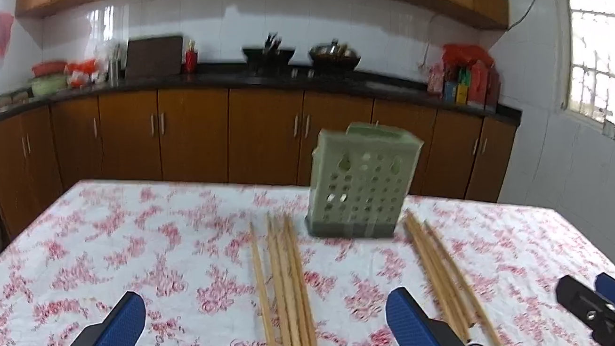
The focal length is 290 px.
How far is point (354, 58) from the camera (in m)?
1.48
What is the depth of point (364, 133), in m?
0.37
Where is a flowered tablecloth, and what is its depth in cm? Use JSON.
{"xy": [172, 261], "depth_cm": 32.4}
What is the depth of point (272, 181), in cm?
161.4
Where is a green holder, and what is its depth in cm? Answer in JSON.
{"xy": [361, 186], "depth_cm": 35.1}
